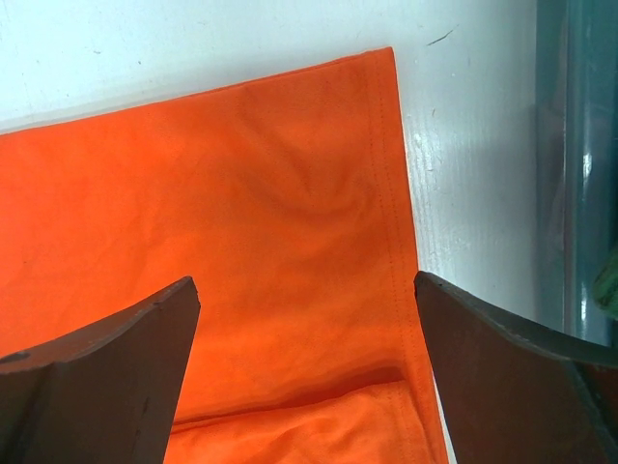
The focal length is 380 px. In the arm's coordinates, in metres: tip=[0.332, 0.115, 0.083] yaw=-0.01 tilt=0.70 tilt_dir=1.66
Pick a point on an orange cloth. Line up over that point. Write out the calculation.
Orange cloth: at (263, 188)
Going straight down, the gripper lands at: (317, 245)
Error right in the picture: about -0.031 m
Error up in the picture: about 0.032 m
Picture right, in the arm's axes = (cos(yaw), sin(yaw)) = (cos(-0.01), sin(-0.01)) = (1.000, -0.010)
Picture up, in the arm's axes = (-sin(yaw), cos(yaw)) = (0.010, 1.000)
Move = error right * picture right + error up * picture up = -0.031 * (1.000, -0.010) + 0.032 * (0.010, 1.000) = (-0.031, 0.032) m
Goal = tip + move = (0.332, 0.115) + (-0.031, 0.032) = (0.301, 0.147) m
Distance to move = sqrt((-0.031)^2 + 0.032^2) = 0.045 m
Lined up before the move (within 0.02 m)? 0.045 >= 0.02, so no
